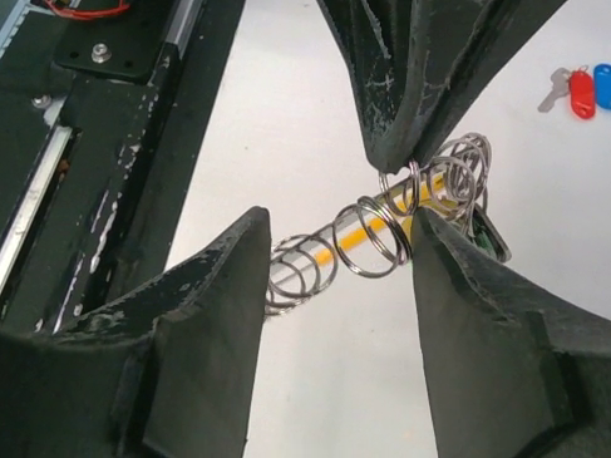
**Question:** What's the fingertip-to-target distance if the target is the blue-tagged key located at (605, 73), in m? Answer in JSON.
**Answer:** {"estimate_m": 0.384}

